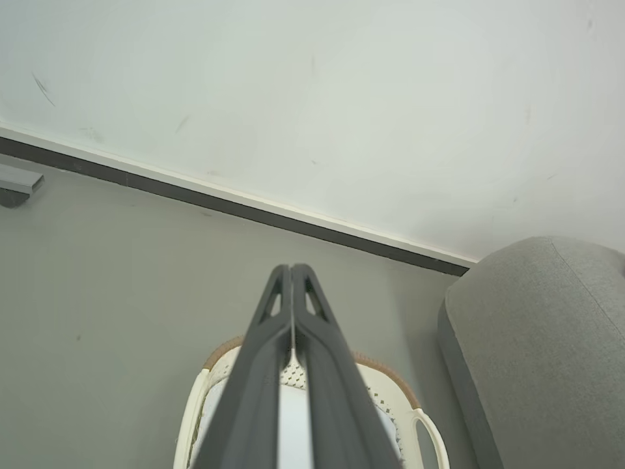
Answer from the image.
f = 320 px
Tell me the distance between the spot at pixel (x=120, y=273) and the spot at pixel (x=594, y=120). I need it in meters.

Best guess: 0.978 meters.

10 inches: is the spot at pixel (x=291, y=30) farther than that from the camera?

yes

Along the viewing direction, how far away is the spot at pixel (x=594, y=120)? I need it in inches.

The depth is 26.4 inches.

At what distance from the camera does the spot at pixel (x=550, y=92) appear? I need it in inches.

Close to 24.8 inches.

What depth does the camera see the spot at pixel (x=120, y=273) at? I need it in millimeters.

It's 559 millimeters away.

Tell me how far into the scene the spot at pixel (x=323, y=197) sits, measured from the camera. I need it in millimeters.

Close to 766 millimeters.

